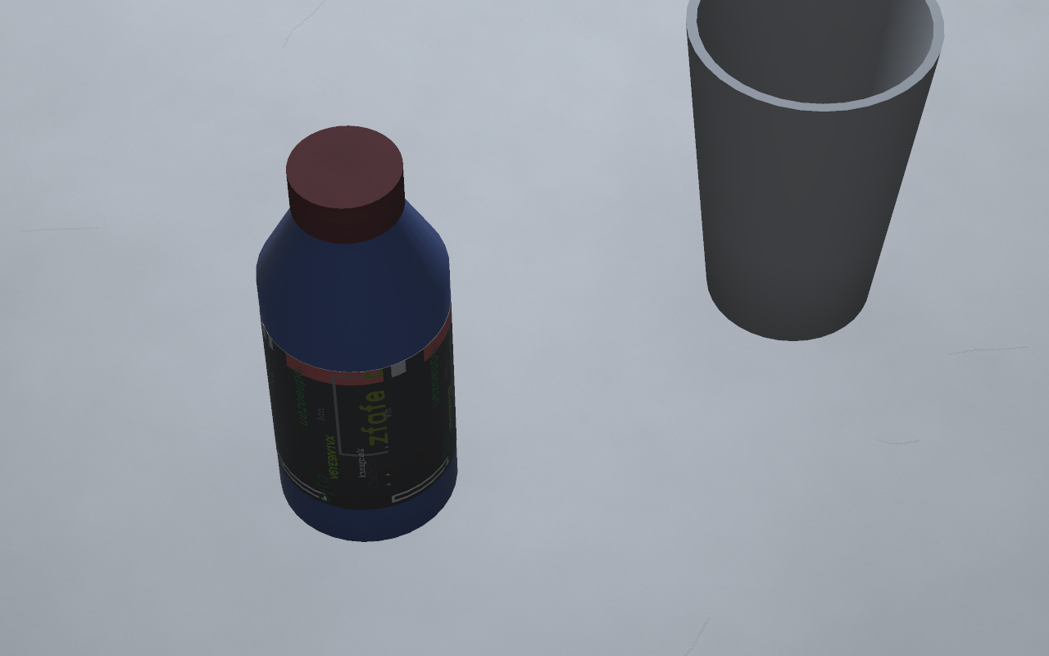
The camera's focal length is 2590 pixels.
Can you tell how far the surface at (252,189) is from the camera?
About 0.832 meters.
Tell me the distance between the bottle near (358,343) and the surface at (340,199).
About 0.042 meters.
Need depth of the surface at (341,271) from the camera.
About 0.667 meters.
